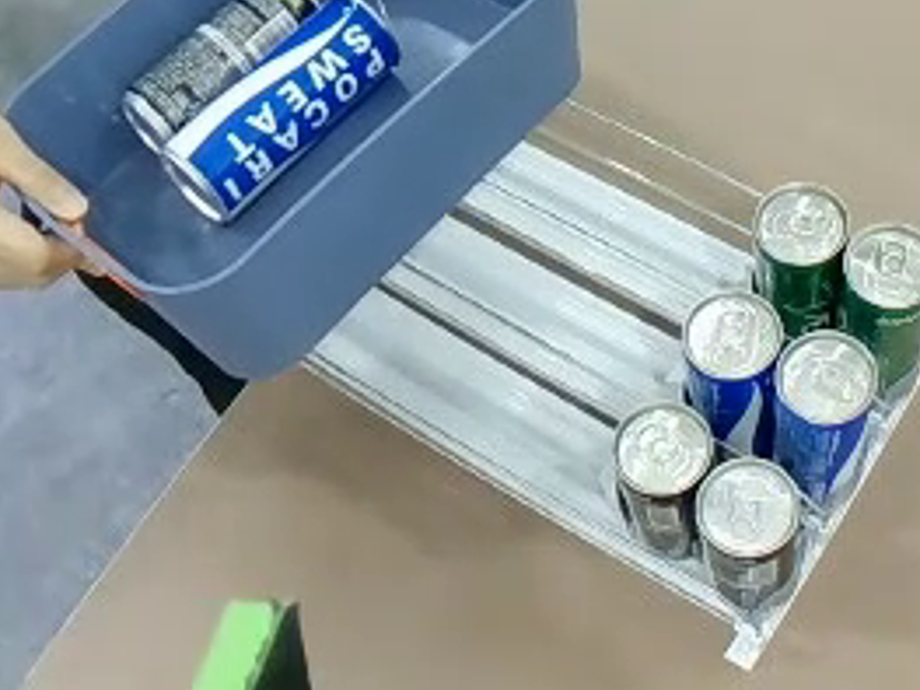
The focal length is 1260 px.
Q1. what depth is the green can at [893, 267] at
Answer in inches.
A1. 25.7

Q2. What would the blue can at [278, 110] measure tip to tip? Answer in inches.
A2. 5.4

Q3. Edge to edge, how wide is the blue can at [278, 110]? Answer in inches.
A3. 1.9

Q4. Give the depth of the blue can at [278, 110] relative to the camera. Answer in inches.
A4. 24.5

